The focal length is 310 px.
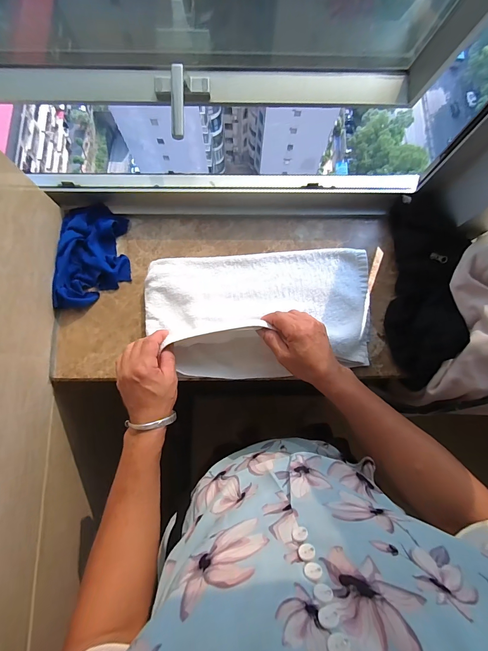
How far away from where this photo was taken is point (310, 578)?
23.0cm

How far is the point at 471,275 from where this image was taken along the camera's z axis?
475 mm

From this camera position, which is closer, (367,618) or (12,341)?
(367,618)

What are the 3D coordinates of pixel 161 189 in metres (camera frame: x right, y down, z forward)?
(-0.156, -0.260, 0.585)

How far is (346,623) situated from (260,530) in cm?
9.1

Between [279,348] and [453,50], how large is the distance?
0.505m

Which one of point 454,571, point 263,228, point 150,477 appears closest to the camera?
point 454,571

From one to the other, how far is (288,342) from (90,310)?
370 mm

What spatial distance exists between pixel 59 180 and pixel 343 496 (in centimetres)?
63.8

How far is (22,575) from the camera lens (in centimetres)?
50.1

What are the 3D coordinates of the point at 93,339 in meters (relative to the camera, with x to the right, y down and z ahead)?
(-0.269, 0.022, 0.566)

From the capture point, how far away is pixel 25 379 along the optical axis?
50.1 centimetres

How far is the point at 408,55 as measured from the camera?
1.882 ft

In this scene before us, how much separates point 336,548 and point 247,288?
1.281 feet

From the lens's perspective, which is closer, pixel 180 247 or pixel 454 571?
pixel 454 571

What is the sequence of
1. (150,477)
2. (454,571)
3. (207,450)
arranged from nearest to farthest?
(454,571) → (150,477) → (207,450)

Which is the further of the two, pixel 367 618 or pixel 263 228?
pixel 263 228

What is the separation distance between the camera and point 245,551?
25.4cm

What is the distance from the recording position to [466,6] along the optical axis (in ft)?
1.342

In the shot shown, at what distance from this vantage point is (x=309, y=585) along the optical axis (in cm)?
22.3

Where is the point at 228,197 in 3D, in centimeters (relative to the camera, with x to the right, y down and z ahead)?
(-3.0, -24.7, 59.0)

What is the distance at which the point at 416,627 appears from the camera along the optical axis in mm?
188

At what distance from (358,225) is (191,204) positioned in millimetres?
323
